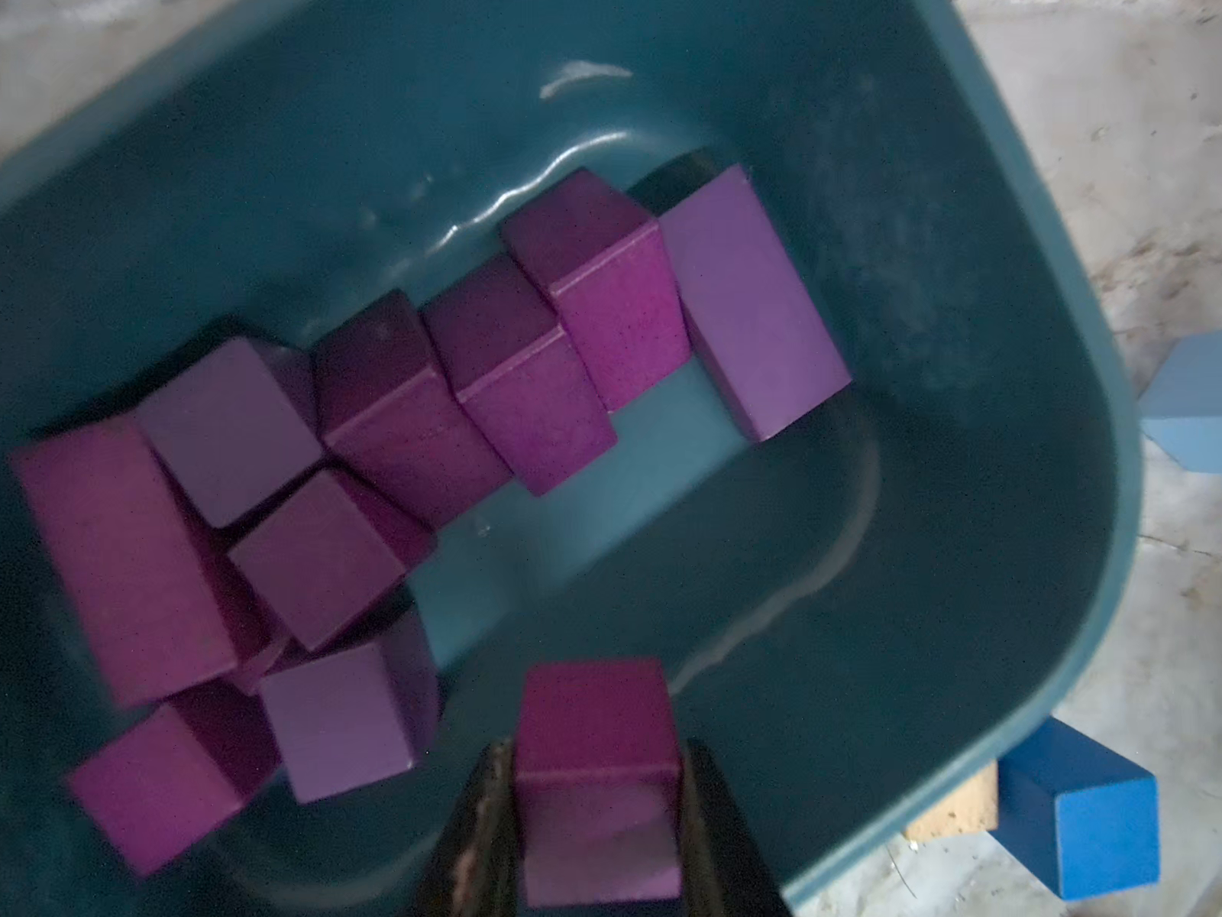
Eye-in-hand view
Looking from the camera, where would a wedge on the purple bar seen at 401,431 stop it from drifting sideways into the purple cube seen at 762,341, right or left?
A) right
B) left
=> A)
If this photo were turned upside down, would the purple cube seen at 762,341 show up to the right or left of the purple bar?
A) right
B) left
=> B)
